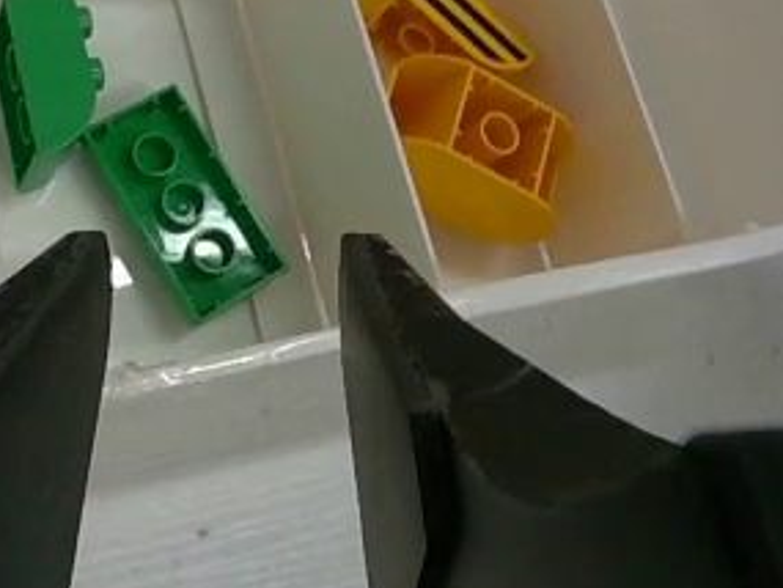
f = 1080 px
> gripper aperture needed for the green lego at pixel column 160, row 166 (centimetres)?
3.1 cm
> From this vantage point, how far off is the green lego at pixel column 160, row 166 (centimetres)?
30.9 cm
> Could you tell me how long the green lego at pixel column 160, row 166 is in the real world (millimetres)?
63 mm
